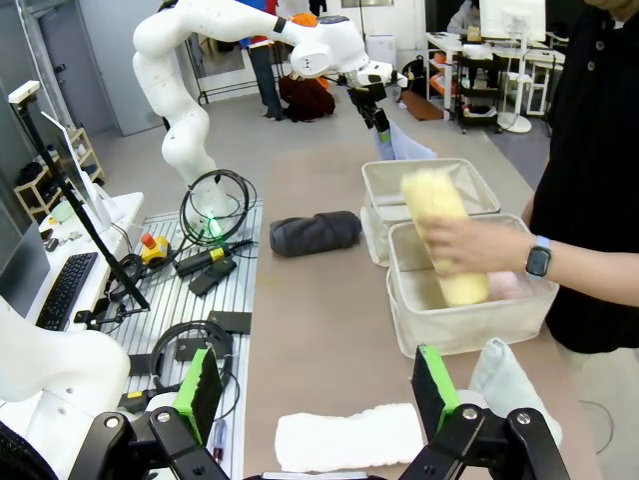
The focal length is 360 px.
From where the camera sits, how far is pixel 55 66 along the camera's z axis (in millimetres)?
3290

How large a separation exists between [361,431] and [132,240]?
1.071 meters

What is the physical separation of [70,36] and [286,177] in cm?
429.1

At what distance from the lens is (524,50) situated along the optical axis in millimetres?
2411

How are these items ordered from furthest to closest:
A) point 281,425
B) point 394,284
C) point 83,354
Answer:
point 394,284, point 281,425, point 83,354

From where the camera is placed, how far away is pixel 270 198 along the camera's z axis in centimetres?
103.3

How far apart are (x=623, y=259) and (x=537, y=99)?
3634 millimetres

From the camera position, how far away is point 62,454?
31.3cm

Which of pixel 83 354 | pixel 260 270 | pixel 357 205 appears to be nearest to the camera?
pixel 83 354

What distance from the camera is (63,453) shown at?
12.38 inches

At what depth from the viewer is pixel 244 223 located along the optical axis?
1.202m

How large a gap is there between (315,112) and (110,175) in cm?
220.8

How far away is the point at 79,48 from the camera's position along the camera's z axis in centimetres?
323.6

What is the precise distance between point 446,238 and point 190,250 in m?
0.864

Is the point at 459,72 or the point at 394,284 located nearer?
the point at 394,284

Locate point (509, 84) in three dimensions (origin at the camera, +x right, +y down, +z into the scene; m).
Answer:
(1.812, -1.564, 2.876)

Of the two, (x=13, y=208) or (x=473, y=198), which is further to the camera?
(x=13, y=208)

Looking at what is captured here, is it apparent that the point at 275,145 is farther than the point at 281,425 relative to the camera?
Yes

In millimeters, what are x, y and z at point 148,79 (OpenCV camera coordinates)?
(-450, -442, 801)

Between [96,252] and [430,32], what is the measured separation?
159.37 inches

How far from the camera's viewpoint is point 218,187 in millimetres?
1095

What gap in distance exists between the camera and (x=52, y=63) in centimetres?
325.1

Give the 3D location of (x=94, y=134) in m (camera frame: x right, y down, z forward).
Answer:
(-3.139, -1.582, 4.169)
